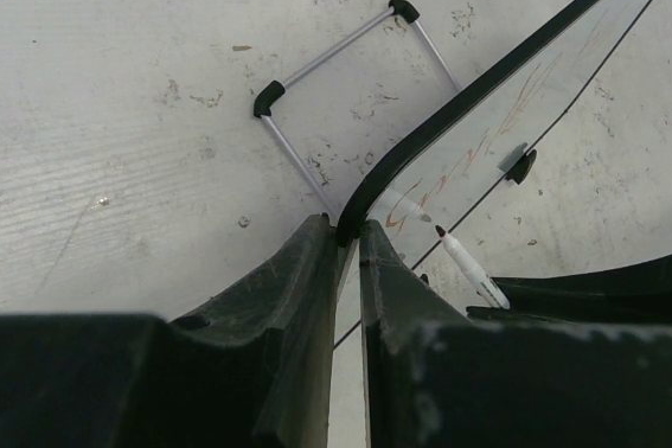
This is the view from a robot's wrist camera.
**Question:** gripper has to go right for the white marker at column 482, row 285? Reply YES or NO.
**Answer:** YES

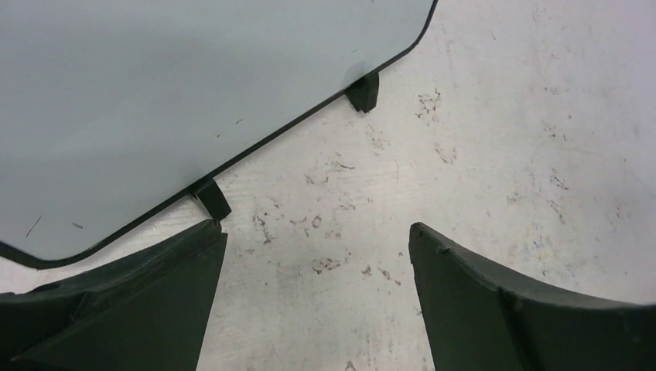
**Question:** gripper has to go right for the whiteboard at column 148, row 84? Reply YES or NO.
**Answer:** NO

